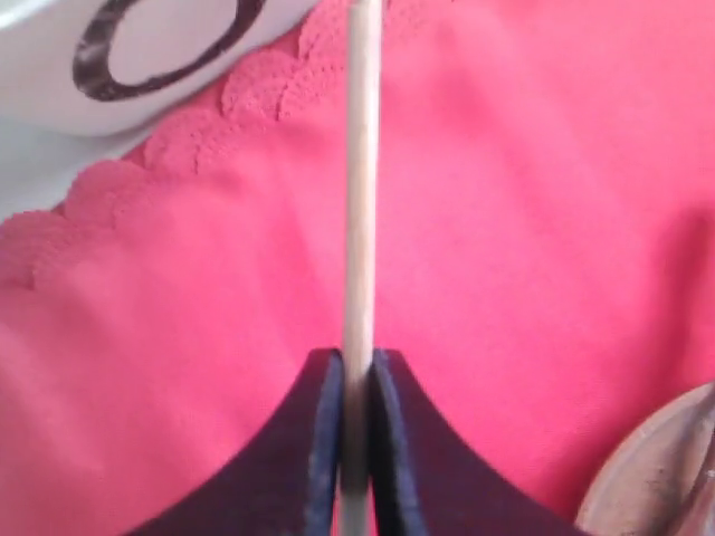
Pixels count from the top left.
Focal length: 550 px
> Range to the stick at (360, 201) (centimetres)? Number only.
9.8
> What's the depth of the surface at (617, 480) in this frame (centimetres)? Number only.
17.7
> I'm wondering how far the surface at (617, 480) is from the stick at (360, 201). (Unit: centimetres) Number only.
14.2
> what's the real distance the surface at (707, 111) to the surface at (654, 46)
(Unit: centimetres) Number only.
2.9
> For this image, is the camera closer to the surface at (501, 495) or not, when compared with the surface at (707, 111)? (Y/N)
Y
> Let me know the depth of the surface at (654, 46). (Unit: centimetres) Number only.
19.3
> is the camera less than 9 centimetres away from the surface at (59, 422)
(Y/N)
N
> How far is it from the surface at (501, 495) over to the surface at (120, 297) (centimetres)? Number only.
17.0
